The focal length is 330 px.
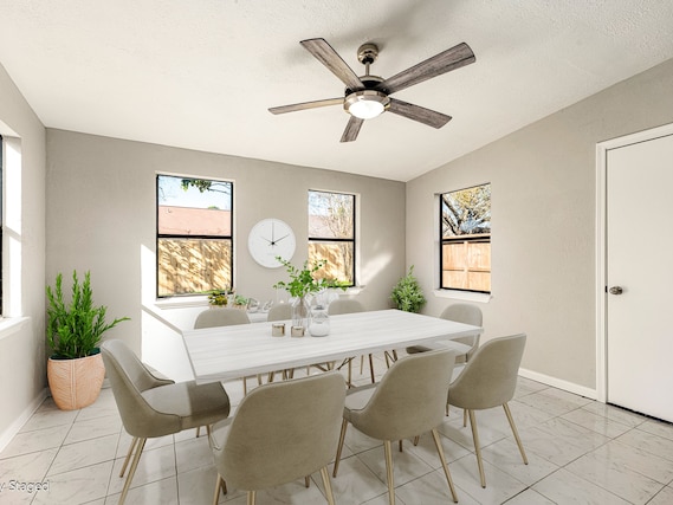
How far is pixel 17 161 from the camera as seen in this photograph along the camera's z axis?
2.35 metres

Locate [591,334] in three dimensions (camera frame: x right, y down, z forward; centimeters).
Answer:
(230, 74, 311)

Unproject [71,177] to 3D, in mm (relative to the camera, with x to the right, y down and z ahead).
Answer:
(-2493, -699, 2993)

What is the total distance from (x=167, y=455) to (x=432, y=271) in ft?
12.0

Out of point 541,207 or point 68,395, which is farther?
point 541,207

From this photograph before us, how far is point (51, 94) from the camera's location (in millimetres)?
2446

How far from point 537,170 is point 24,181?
4.59 m

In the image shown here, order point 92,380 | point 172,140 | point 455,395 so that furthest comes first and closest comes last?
point 172,140, point 92,380, point 455,395

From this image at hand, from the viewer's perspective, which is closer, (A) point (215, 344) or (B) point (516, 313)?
(A) point (215, 344)

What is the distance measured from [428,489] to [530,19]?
9.47 feet

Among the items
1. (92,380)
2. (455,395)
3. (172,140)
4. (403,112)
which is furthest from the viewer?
(172,140)

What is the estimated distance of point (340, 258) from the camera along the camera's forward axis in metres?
4.61

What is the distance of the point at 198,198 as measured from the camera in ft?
11.9

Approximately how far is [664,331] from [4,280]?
503 centimetres

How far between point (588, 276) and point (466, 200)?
64.9 inches

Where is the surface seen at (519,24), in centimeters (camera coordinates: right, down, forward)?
(118, -148, 221)

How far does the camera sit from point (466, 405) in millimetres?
1893

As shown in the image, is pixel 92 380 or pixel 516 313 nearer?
pixel 92 380

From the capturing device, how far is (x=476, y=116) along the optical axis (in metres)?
3.35

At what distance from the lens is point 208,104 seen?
9.13 feet

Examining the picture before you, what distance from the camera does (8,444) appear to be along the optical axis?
208cm

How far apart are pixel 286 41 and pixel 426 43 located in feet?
3.07

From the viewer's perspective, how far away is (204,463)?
1994 mm
